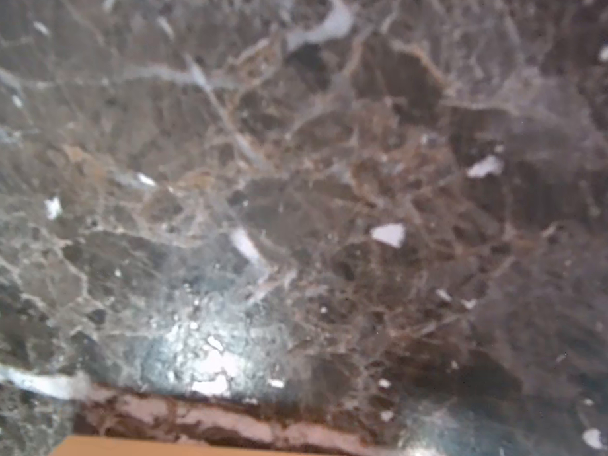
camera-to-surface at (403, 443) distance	0.10 metres
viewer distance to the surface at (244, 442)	0.10 metres
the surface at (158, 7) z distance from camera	0.09 metres
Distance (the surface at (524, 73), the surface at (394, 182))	0.03 metres
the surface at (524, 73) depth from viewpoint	0.08 metres
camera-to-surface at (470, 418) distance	0.09 metres
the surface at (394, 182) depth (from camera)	0.09 metres
